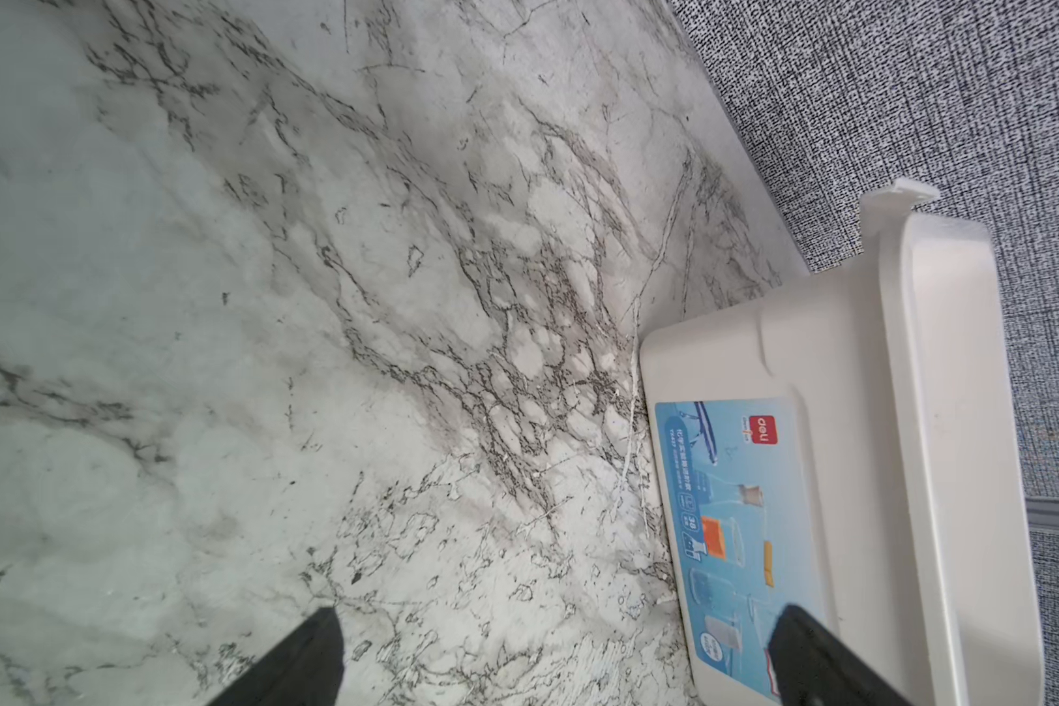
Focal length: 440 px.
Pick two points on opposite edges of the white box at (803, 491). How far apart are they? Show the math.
True size ≈ 26.7 cm
Edge pixels: (663, 510), (1019, 464)
Apparent size = √((1019 − 663)² + (510 − 464)²) = 359 px
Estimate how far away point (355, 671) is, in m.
0.20
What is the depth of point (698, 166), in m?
0.40
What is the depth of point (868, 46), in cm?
39.4
